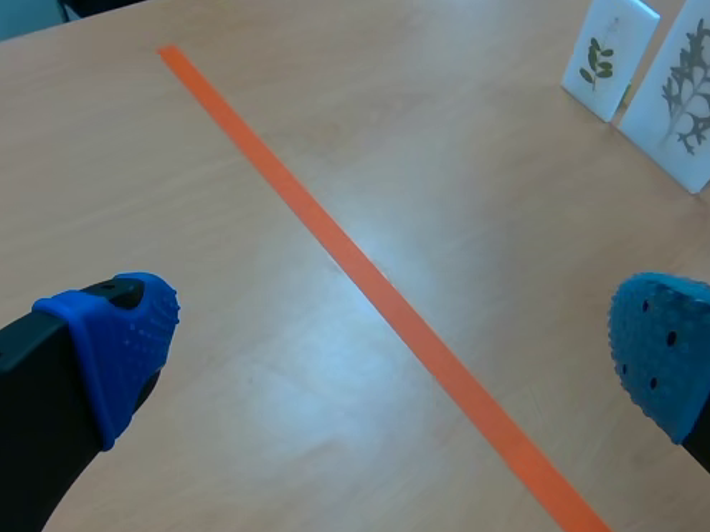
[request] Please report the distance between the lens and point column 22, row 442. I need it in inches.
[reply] That's 2.9 inches.
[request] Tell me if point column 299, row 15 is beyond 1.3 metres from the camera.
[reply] no
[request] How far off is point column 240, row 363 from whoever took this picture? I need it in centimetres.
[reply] I'd say 33.1 centimetres.
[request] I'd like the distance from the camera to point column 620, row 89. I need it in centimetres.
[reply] It's about 45.3 centimetres away.
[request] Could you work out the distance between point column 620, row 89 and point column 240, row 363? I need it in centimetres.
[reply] It's about 36.4 centimetres.
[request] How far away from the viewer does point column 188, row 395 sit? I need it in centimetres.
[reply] 31.9 centimetres.
